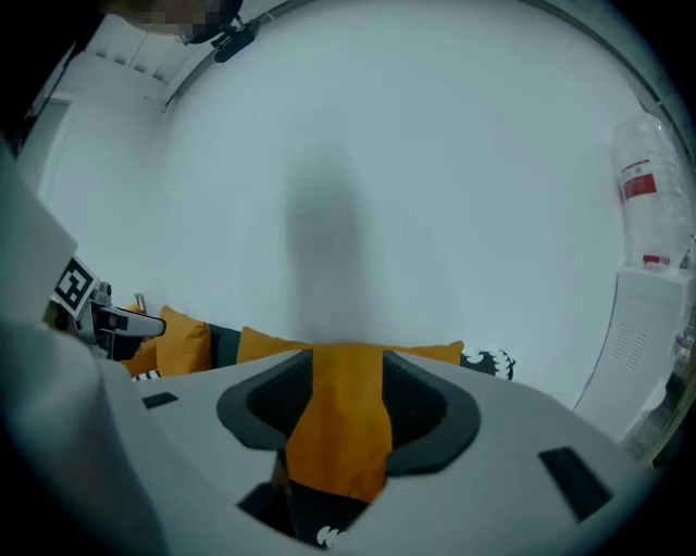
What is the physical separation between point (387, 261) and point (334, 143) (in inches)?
13.45

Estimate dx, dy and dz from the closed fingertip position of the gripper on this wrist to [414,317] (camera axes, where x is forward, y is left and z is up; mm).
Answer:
(262, -160, -50)

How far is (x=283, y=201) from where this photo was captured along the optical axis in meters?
0.429

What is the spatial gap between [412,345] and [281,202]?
1.727 ft

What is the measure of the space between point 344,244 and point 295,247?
141 mm

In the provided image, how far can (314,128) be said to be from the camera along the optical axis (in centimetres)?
37.7

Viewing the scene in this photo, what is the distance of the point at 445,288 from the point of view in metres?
0.343

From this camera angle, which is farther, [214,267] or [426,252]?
[214,267]

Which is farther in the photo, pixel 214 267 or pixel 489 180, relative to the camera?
pixel 214 267

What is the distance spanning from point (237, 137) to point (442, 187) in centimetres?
75.1

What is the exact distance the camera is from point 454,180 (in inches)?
12.08

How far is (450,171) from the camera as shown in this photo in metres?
0.305

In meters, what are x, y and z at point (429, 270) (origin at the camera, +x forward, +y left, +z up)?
(0.349, -0.176, 0.008)

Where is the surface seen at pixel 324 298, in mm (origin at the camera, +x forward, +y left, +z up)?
(427, 68, -63)

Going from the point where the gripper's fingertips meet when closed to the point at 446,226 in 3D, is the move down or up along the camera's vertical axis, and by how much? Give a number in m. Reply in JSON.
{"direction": "up", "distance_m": 0.159}

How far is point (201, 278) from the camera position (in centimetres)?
59.6

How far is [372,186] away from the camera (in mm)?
360

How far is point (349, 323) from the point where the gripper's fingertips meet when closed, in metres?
0.318

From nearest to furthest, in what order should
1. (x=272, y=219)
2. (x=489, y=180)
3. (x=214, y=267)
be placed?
1. (x=489, y=180)
2. (x=272, y=219)
3. (x=214, y=267)

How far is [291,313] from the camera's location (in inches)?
18.24

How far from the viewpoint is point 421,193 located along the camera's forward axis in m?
0.332

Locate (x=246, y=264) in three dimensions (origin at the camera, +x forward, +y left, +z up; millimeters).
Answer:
(495, 347, 33)

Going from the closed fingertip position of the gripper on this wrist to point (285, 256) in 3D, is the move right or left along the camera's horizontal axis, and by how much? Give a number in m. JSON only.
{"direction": "left", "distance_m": 0.177}

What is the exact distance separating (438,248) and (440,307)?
13.7cm

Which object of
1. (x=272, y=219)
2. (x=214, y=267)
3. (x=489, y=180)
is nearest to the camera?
(x=489, y=180)

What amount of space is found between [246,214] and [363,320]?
497mm

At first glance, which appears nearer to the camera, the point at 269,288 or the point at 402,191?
the point at 402,191
